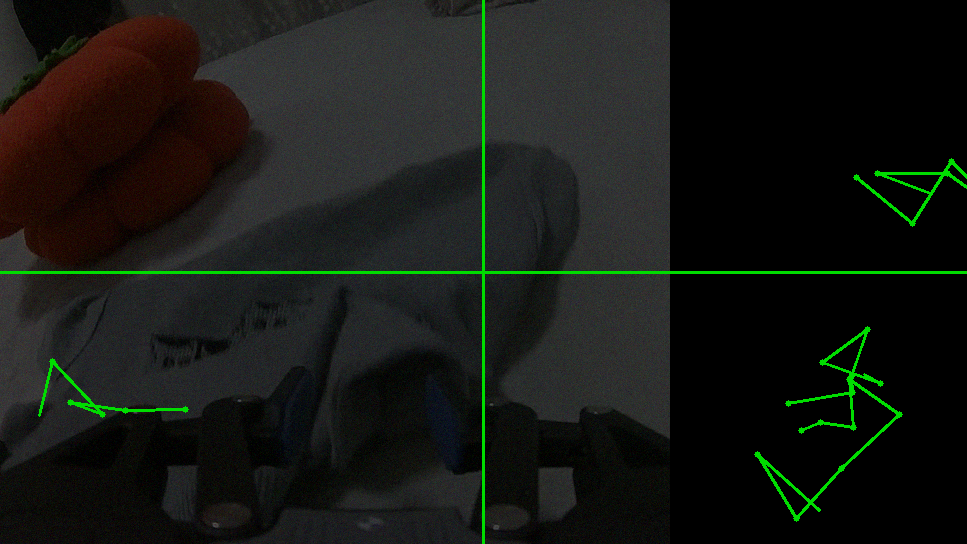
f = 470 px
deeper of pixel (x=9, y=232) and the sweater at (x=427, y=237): pixel (x=9, y=232)
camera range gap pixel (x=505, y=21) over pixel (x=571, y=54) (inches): 7.2
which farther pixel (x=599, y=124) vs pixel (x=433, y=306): pixel (x=599, y=124)
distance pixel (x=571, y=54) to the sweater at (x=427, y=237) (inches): 14.4
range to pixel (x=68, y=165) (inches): 16.3
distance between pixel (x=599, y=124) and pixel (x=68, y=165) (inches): 19.6
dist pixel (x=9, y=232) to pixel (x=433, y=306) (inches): 19.5
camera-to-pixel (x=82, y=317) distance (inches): 15.5
